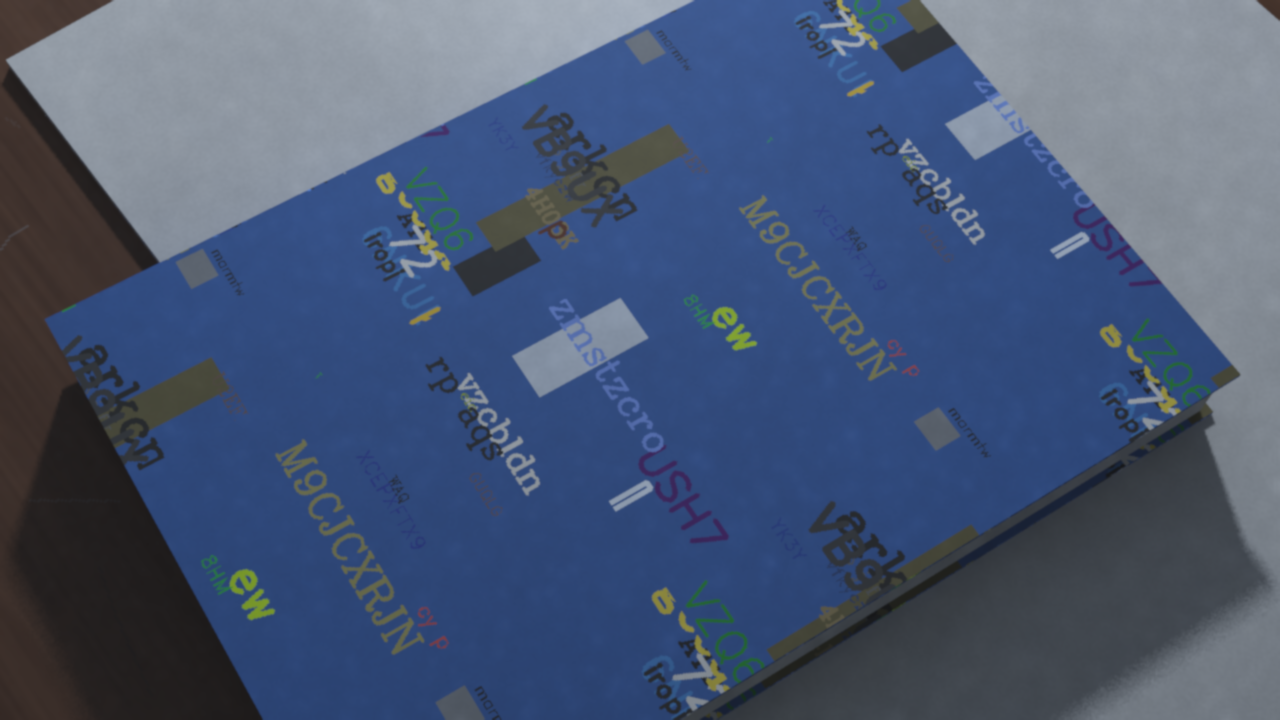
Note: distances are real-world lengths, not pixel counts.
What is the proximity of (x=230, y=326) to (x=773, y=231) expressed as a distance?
0.101m

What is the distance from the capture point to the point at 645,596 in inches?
11.95

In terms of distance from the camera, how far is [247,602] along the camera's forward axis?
0.988 ft

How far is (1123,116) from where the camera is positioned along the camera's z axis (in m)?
0.371

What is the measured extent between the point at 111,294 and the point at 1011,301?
164mm

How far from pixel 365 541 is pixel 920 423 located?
9.9 cm

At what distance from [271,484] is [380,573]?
2.5 centimetres

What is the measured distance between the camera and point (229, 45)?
0.373 meters

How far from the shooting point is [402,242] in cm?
33.3

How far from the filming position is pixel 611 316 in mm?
328

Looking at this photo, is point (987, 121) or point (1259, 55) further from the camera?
point (1259, 55)

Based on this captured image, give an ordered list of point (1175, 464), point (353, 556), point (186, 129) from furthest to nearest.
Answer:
point (186, 129) → point (1175, 464) → point (353, 556)

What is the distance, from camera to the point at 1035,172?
344 millimetres

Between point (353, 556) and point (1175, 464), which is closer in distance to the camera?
point (353, 556)

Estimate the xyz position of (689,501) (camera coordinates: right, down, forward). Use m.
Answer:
(0.009, 0.024, 0.312)

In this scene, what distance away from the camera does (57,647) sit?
1.038 feet

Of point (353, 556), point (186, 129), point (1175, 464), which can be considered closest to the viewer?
point (353, 556)

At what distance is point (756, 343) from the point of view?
1.069 ft

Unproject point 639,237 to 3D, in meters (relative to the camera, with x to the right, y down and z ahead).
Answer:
(0.000, -0.023, 0.335)

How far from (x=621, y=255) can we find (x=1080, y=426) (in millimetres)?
88

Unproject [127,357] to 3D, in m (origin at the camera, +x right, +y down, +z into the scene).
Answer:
(-0.091, 0.000, 0.321)

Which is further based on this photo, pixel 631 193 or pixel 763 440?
pixel 631 193

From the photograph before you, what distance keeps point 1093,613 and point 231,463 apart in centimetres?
15.4
